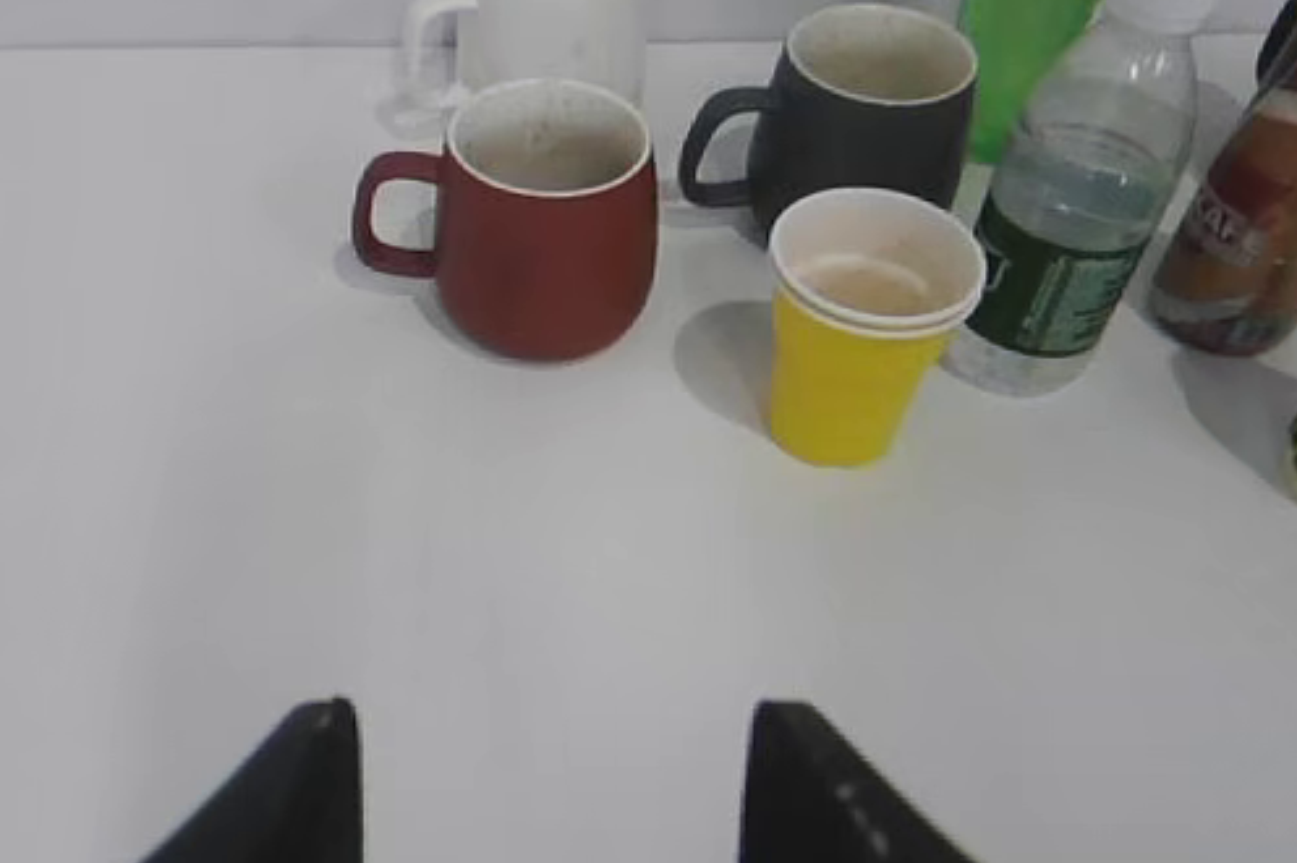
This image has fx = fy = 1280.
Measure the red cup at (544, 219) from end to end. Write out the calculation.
True span ≈ 12.2 cm
Edge pixels: (354, 219), (657, 219)
Span in the image = 657 - 354 = 303 px
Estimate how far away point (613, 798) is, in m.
0.38
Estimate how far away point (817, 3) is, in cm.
68.2
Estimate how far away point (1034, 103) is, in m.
0.45
